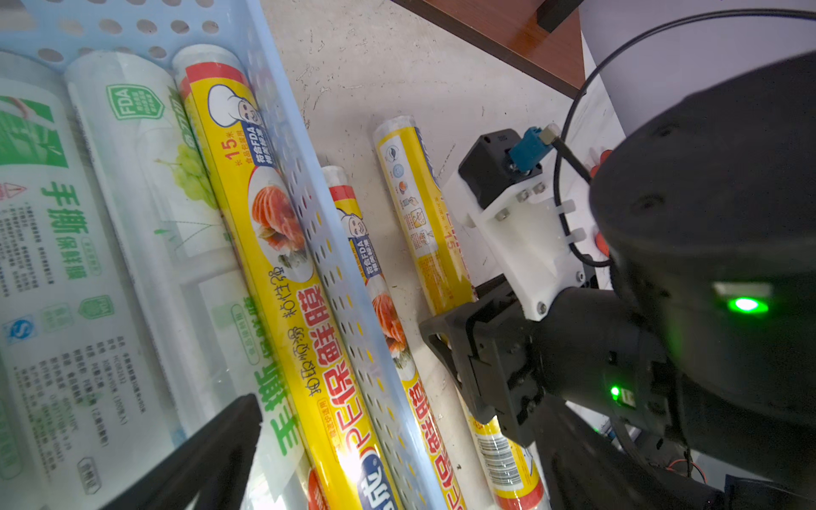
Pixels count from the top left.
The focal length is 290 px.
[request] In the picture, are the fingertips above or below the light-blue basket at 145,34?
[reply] Below.
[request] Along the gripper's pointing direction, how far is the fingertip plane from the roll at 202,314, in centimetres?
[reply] 5.2 centimetres.
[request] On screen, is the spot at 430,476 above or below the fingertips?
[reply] Below.
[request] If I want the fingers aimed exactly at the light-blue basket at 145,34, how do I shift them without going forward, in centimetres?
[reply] 13.8 centimetres left and 11.6 centimetres up.
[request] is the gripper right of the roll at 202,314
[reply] Yes.
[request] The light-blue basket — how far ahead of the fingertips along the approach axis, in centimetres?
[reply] 12.4 centimetres.
